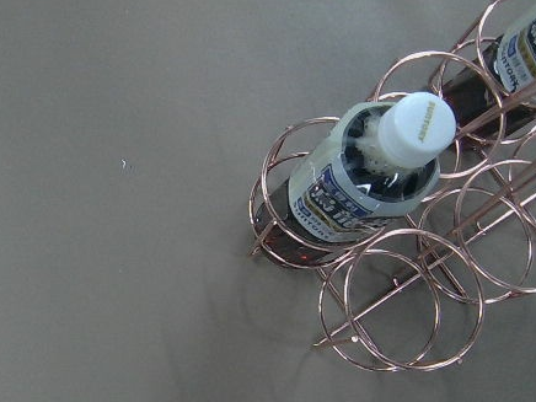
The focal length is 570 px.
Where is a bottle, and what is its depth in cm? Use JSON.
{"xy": [375, 167], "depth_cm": 28.2}
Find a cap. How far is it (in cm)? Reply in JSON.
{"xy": [416, 129], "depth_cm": 25.7}
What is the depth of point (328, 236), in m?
0.351
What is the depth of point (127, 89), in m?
0.483
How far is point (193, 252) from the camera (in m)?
0.463
